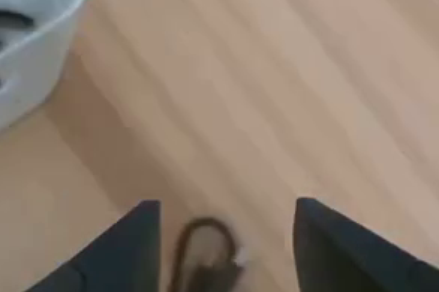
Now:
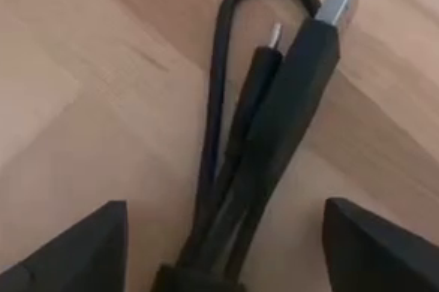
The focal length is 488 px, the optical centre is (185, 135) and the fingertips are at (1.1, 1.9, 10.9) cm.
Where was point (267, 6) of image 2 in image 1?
[209, 237]
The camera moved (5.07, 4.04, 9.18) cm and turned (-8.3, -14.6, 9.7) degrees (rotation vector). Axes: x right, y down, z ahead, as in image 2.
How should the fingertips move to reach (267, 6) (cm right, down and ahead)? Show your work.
Same point in image 1: (209, 237)
Lens distortion: small
Corrected for the turn = (209, 237) rotated by (8.3, 14.6, -9.7) degrees = (348, 152)
Parallax in y = 152 - 6 = 146 px
Pixels from centre = 152 - 135 = 17 px
Depth = (focal length * move down - pixels from centre * move ahead) / parallax = (488 * 4.04 - 17 * 9.18) / 146 = (1971.52 - 156.06) / 146 = 1815.46 / 146 = 12.4 cm
Right of the camera = (x - centre x) * depth / focal length = (267 - 185) * 12.4 / 488 = 2.1 cm
Down from the camera = (y - centre y) * depth / focal length = (6 - 135) * 12.4 / 488 = -3.3 cm
Offset = (right, down, depth) - fingertips = (2.1, -3.3, 12.4) - (1.1, 1.9, 10.9) = (1.0, -5.2, 1.5) cm
Is that point where the fingertips would close? no
